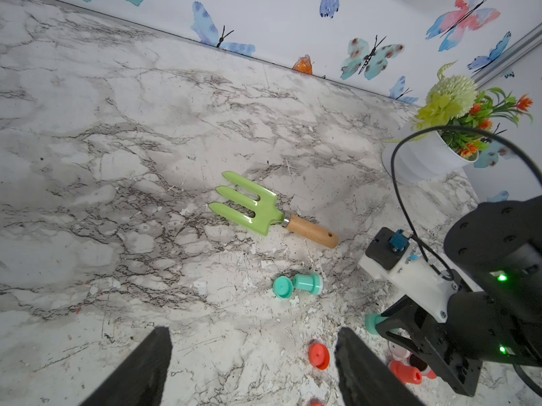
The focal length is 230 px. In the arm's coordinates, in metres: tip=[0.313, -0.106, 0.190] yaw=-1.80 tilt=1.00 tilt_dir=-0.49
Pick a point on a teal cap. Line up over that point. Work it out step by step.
Teal cap: pixel (283, 287)
Going straight down, the gripper lands at: (186, 334)
Error right in the image ≈ 0.117 m
Error up in the image ≈ 0.051 m
Image right, in the arm's axes = (cos(yaw), sin(yaw)) = (cos(-1.80), sin(-1.80)) = (-0.227, -0.974)
Image up, in the arm's axes = (-sin(yaw), cos(yaw)) = (0.974, -0.227)
Move = error right × image right + error up × image up = 0.117 × (-0.227, -0.974) + 0.051 × (0.974, -0.227) = (0.023, -0.126) m
Goal = tip + move = (0.313, -0.106) + (0.023, -0.126) = (0.336, -0.232) m
Length of the move = √(0.023² + (-0.126)²) = 0.128 m
Already lined up (within 0.02 m)? 0.128 ≥ 0.02, so no
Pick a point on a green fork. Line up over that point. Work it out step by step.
Green fork: pixel (249, 207)
Going straight down, the gripper lands at: (186, 334)
Error right in the image ≈ 0.068 m
Error up in the image ≈ 0.149 m
Image right, in the arm's axes = (cos(yaw), sin(yaw)) = (cos(-1.80), sin(-1.80)) = (-0.227, -0.974)
Image up, in the arm's axes = (-sin(yaw), cos(yaw)) = (0.974, -0.227)
Move = error right × image right + error up × image up = 0.068 × (-0.227, -0.974) + 0.149 × (0.974, -0.227) = (0.130, -0.100) m
Goal = tip + move = (0.313, -0.106) + (0.130, -0.100) = (0.443, -0.206) m
Length of the move = √(0.130² + (-0.100)²) = 0.164 m
Already lined up (within 0.02 m)? 0.164 ≥ 0.02, so no
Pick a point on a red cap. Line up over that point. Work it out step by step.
Red cap: pixel (318, 355)
Going straight down, the gripper lands at: (186, 334)
Error right in the image ≈ 0.165 m
Error up in the image ≈ -0.022 m
Image right, in the arm's axes = (cos(yaw), sin(yaw)) = (cos(-1.80), sin(-1.80)) = (-0.227, -0.974)
Image up, in the arm's axes = (-sin(yaw), cos(yaw)) = (0.974, -0.227)
Move = error right × image right + error up × image up = 0.165 × (-0.227, -0.974) + (-0.022) × (0.974, -0.227) = (-0.059, -0.156) m
Goal = tip + move = (0.313, -0.106) + (-0.059, -0.156) = (0.254, -0.262) m
Length of the move = √((-0.059)² + (-0.156)²) = 0.167 m
Already lined up (within 0.02 m)? 0.167 ≥ 0.02, so no
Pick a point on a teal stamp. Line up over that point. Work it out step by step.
Teal stamp: pixel (307, 284)
Going straight down, the gripper lands at: (186, 334)
Error right in the image ≈ 0.144 m
Error up in the image ≈ 0.055 m
Image right, in the arm's axes = (cos(yaw), sin(yaw)) = (cos(-1.80), sin(-1.80)) = (-0.227, -0.974)
Image up, in the arm's axes = (-sin(yaw), cos(yaw)) = (0.974, -0.227)
Move = error right × image right + error up × image up = 0.144 × (-0.227, -0.974) + 0.055 × (0.974, -0.227) = (0.021, -0.153) m
Goal = tip + move = (0.313, -0.106) + (0.021, -0.153) = (0.334, -0.259) m
Length of the move = √(0.021² + (-0.153)²) = 0.154 m
Already lined up (within 0.02 m)? 0.154 ≥ 0.02, so no
